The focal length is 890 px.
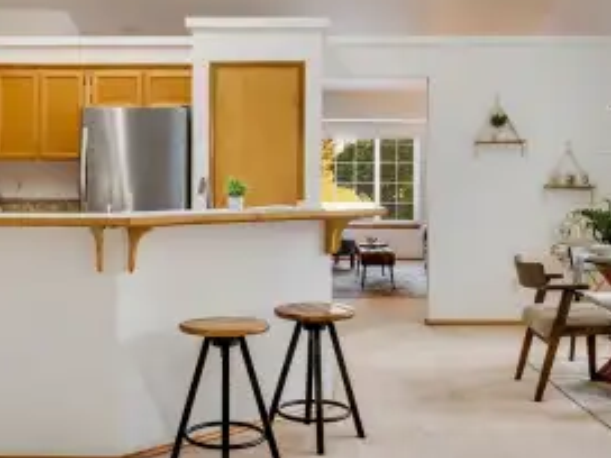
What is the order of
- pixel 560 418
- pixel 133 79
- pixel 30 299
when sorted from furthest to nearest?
pixel 133 79
pixel 560 418
pixel 30 299

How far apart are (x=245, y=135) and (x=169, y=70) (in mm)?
882

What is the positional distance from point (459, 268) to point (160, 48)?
3.04 m

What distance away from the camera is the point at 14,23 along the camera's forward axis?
7706mm

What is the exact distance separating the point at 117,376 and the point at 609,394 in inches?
114

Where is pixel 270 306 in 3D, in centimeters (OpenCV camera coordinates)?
(-17, 38, 445)

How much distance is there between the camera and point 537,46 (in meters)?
7.39

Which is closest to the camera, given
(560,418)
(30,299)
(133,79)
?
(30,299)

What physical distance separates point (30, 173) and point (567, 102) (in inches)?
178

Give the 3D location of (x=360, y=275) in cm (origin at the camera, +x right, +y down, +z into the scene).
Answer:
(66, 55, 1092)

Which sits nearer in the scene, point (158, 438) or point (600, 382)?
point (158, 438)

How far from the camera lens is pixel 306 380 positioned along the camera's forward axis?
454cm

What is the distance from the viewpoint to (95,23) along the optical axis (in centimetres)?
784

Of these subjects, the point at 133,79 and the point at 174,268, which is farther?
the point at 133,79

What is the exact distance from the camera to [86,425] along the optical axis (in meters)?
3.80

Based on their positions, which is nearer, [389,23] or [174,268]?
[174,268]

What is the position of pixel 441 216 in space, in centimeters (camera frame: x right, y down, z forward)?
(112, -11, 745)

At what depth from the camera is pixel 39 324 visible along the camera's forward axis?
377cm

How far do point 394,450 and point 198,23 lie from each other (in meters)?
3.79

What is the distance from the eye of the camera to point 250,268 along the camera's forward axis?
4.35 m

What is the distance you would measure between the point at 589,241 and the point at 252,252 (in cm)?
393

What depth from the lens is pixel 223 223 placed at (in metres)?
4.07

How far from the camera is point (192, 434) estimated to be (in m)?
4.22
